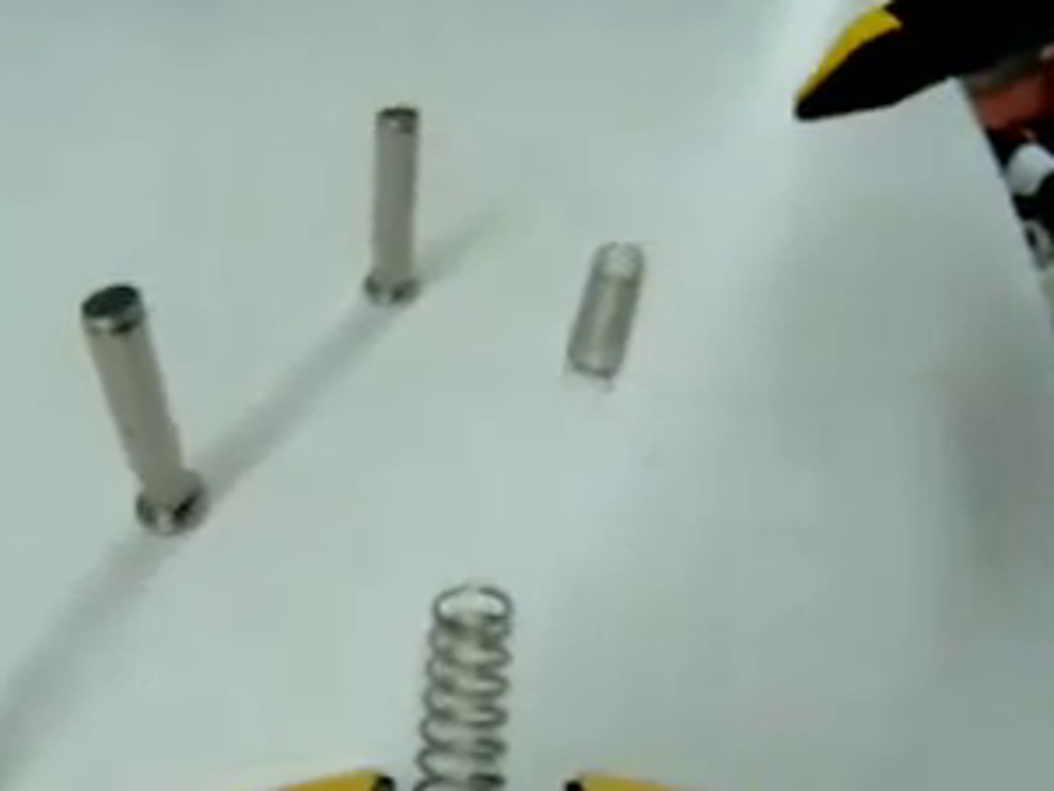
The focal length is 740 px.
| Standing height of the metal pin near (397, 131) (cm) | 5.7 |
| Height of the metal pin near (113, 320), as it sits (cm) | 5.7 |
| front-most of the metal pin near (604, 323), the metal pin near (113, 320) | metal pin near (113, 320) |
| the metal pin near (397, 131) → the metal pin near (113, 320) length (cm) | 9.4 |
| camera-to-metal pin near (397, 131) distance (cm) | 17.6 |
